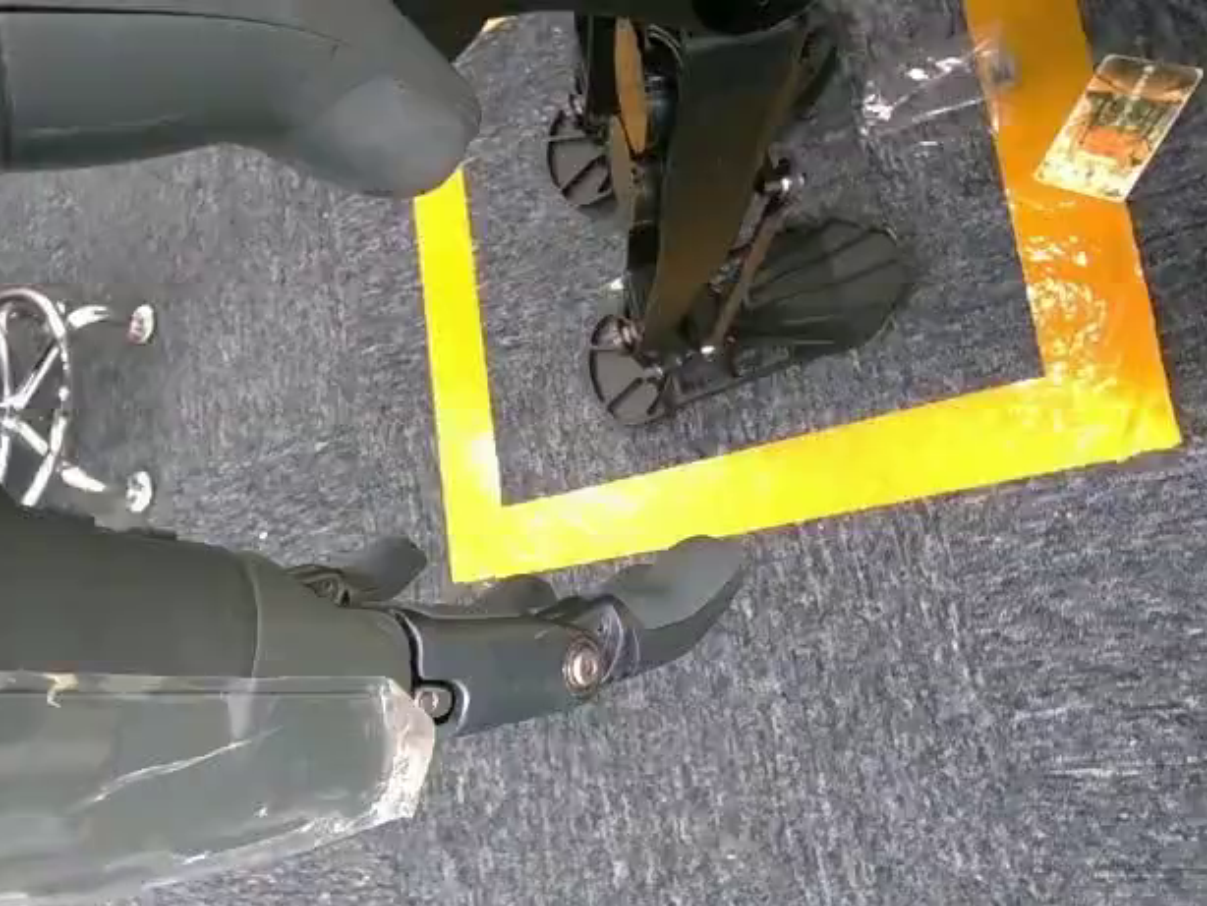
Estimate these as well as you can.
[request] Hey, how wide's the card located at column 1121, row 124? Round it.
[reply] 5 centimetres.
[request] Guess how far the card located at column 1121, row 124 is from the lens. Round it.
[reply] 51 centimetres.
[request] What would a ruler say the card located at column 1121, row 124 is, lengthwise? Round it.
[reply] 9 centimetres.
